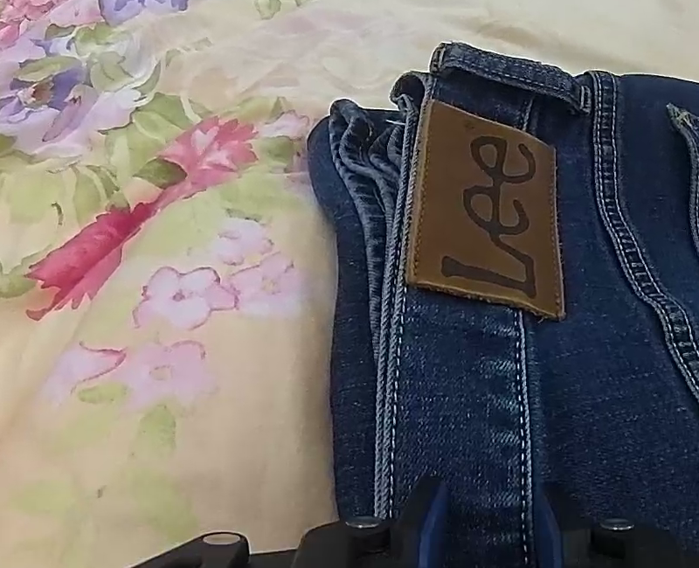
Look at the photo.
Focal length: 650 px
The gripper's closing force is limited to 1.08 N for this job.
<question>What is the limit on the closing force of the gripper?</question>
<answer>1.08 N</answer>
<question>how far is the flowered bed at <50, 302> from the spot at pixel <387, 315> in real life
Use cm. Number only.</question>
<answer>13</answer>
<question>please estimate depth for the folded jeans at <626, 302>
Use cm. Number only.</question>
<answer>19</answer>
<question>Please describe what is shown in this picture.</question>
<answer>A folded pair of dark blue jeans with a brown Lee patch lies on a pale floral fabric, with the black gripper visible at the bottom edge.</answer>
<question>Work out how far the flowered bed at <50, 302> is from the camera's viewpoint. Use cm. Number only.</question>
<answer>23</answer>
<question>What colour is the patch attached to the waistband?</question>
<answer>The patch is brown.</answer>
